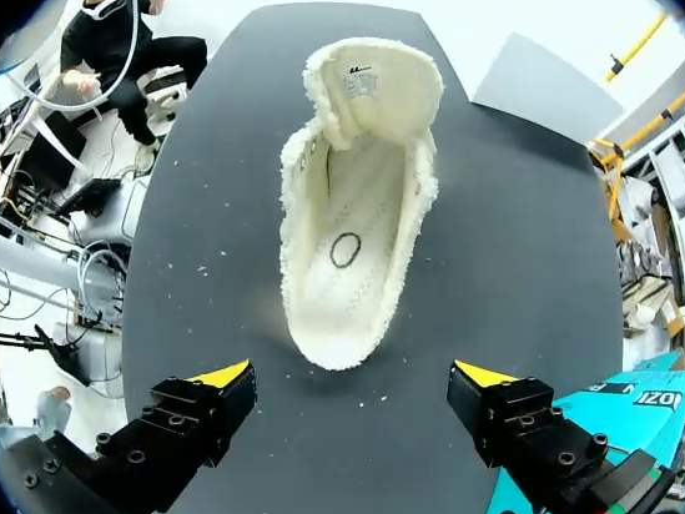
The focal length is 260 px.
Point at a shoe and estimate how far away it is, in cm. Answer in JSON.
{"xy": [353, 228], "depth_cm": 22.1}
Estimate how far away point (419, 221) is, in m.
0.140
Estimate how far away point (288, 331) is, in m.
0.207
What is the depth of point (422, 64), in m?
0.111
